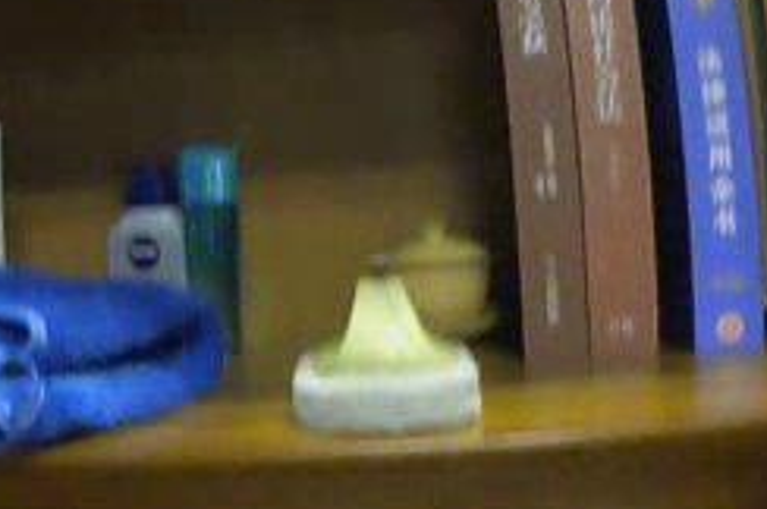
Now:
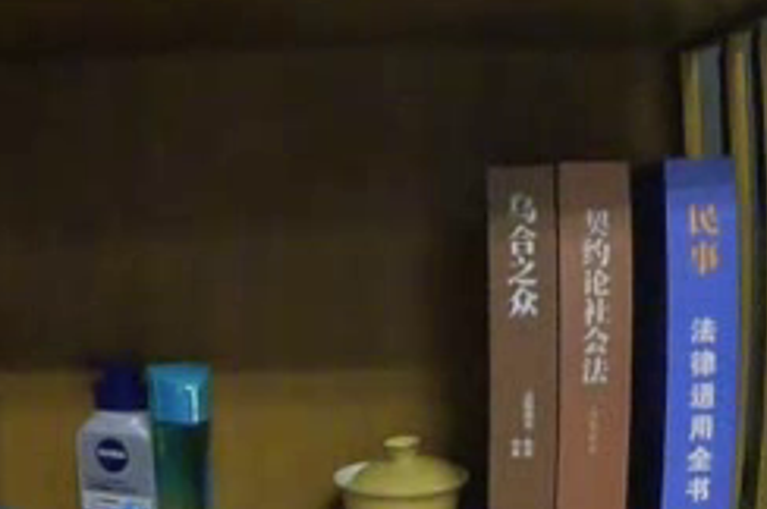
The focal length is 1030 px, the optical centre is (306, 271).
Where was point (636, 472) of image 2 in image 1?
[662, 217]
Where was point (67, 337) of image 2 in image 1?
[99, 159]
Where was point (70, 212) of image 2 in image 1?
[100, 35]
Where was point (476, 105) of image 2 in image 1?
out of view
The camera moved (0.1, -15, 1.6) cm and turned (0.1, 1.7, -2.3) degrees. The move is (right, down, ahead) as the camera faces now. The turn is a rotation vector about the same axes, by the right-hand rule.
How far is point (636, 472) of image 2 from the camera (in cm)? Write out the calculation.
In image 1: (662, 217)
Lens distortion: too large to triangulate
Estimated depth: about 53.2 cm
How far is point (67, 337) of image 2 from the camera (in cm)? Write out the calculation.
In image 1: (99, 159)
Lens distortion: too large to triangulate
Estimated depth: about 68.2 cm
